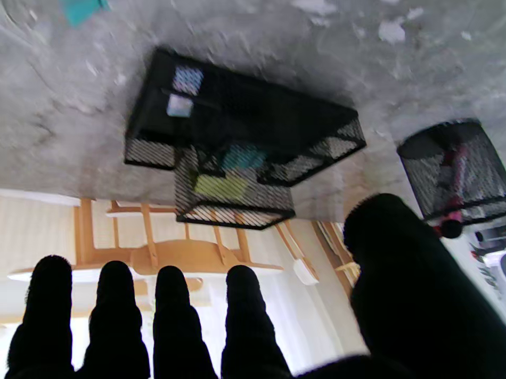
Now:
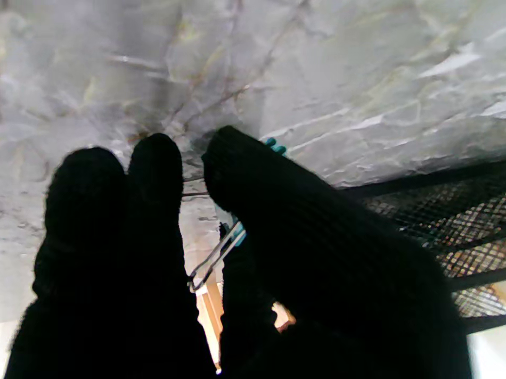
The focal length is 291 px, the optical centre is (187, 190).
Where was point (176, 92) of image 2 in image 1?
out of view
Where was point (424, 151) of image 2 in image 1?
[266, 41]
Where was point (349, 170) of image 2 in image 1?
[212, 31]
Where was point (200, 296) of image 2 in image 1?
[70, 208]
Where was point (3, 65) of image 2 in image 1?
out of view
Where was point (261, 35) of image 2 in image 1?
out of view
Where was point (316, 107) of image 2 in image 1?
out of view
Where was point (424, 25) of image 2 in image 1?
out of view
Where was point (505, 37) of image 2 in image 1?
out of view
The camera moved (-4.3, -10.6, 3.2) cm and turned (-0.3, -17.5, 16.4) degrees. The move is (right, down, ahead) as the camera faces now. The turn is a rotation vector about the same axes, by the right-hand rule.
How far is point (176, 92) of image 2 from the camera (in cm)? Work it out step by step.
In image 1: out of view, so can't triangulate
Estimated depth: about 8.3 cm
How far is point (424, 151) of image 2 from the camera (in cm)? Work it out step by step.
In image 1: (266, 41)
Lens distortion: small
Without the rotation = (266, 41) rotated by (0.3, 17.5, -16.4) degrees = (318, -10)
Disparity in y = -10 - 151 = -161 px
Pixels from centre = -10 - 190 = -200 px
Depth = (focal length * move down - pixels from centre * move ahead) / disparity = (291 * (-10.6) - (-200) * 3.2) / (-161) = (-3084.6 - (-640)) / (-161) = -2444.6 / (-161) = 15.2 cm
